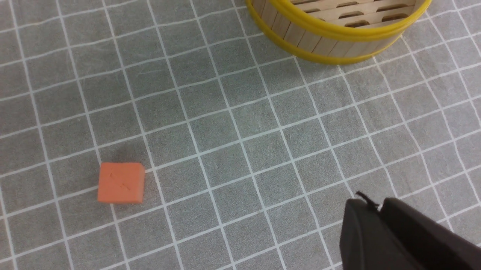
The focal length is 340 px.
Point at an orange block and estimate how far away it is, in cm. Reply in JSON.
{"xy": [122, 175], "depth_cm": 31.2}
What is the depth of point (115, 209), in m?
0.334
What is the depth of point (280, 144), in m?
0.378
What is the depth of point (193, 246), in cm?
33.5
